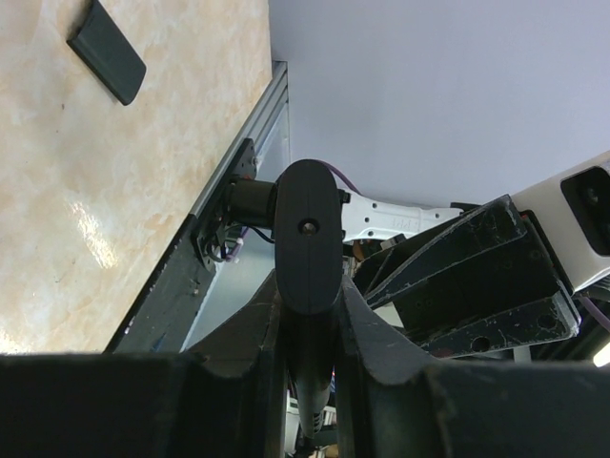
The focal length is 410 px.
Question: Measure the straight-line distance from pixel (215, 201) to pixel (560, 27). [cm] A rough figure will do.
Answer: 55 centimeters

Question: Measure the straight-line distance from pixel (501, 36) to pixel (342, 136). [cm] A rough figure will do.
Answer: 32 centimeters

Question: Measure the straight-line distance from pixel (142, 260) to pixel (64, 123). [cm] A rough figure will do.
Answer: 15 centimeters

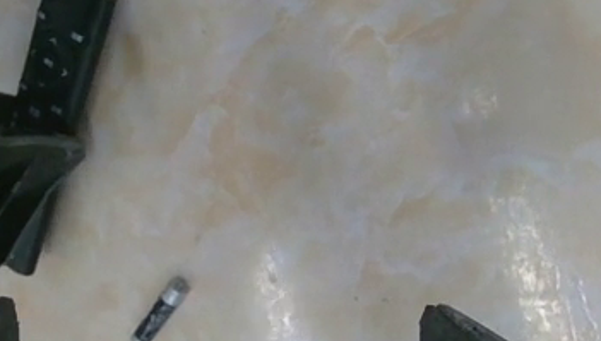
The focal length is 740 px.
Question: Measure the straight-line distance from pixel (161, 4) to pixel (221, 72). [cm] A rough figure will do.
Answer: 4 centimeters

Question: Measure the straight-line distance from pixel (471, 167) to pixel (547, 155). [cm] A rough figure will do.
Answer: 3 centimeters

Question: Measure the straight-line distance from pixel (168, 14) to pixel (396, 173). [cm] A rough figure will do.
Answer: 13 centimeters

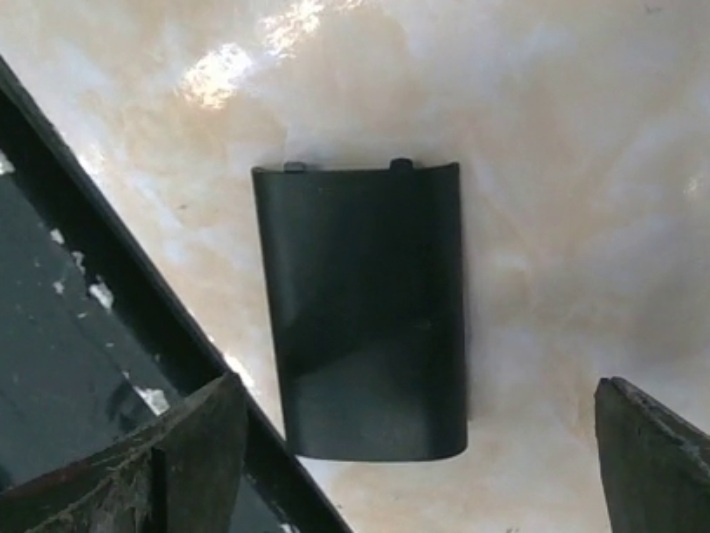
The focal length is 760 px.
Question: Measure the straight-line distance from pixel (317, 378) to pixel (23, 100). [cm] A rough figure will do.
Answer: 8 centimeters

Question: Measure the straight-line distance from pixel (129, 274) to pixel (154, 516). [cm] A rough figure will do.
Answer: 7 centimeters

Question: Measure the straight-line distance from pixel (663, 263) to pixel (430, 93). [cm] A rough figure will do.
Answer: 5 centimeters

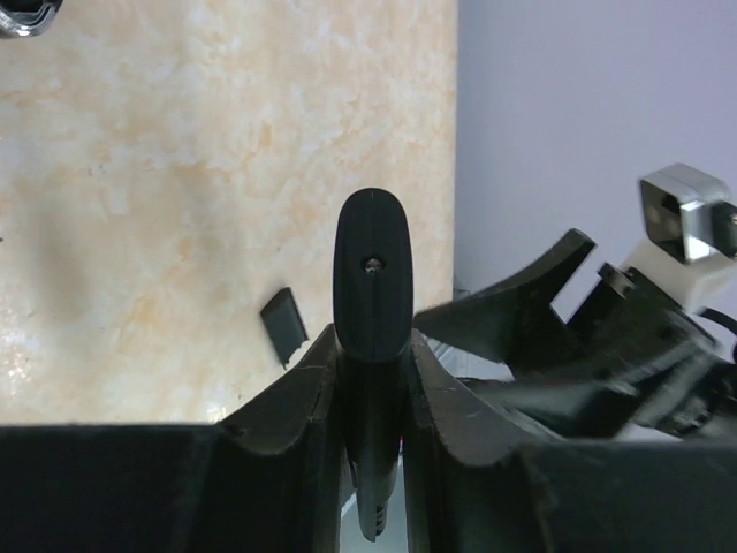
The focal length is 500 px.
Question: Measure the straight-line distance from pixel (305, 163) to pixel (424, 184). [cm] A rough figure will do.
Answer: 27 centimeters

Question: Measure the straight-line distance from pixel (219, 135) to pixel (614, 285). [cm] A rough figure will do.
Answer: 27 centimeters

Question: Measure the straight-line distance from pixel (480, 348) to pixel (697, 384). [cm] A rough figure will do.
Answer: 12 centimeters

